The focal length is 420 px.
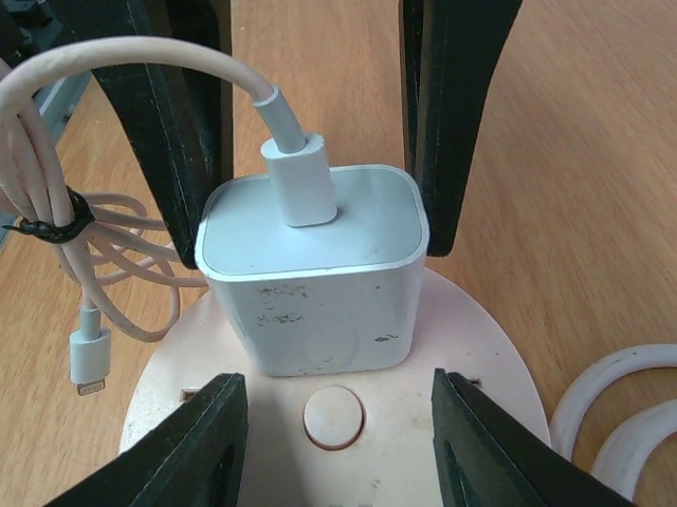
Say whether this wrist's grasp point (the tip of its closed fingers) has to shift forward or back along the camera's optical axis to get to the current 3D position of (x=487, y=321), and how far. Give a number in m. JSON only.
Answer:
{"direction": "forward", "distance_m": 0.018}

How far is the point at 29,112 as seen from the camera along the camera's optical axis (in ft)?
0.207

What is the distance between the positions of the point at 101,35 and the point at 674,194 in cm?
21.5

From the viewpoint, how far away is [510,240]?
166 millimetres

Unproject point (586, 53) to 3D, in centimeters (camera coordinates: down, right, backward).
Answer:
(-12.0, 15.3, -25.0)

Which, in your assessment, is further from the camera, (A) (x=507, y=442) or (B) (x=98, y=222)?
(B) (x=98, y=222)

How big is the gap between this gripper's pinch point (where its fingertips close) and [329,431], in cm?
0.9

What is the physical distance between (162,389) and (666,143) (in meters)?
0.240

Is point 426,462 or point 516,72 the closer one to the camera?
point 426,462

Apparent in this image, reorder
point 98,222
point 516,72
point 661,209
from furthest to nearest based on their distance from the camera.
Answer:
point 516,72 > point 661,209 > point 98,222

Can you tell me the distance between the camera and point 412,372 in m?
0.105

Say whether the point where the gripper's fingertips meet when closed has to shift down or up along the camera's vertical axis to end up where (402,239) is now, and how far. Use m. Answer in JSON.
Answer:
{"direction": "up", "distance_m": 0.036}

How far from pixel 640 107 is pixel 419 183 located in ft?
0.681

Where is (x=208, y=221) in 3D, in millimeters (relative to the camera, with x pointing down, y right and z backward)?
(-6, -24, -80)

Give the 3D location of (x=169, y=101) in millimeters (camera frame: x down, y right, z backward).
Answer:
(-25, -28, -69)

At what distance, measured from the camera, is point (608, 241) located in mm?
163

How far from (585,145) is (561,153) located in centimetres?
1.5

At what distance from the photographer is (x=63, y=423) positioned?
0.423 feet

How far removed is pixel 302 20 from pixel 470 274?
0.230 metres

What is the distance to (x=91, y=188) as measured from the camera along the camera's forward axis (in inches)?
7.62

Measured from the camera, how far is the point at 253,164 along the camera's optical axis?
7.86 inches

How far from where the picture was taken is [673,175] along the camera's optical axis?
0.184m

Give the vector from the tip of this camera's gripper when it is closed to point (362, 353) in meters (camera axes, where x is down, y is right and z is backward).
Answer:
(-0.010, 0.006, 0.000)

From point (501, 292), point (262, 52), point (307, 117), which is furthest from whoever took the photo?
point (262, 52)

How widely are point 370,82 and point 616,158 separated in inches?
5.18

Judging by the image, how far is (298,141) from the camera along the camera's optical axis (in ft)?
0.216

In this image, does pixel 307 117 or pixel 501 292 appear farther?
pixel 307 117
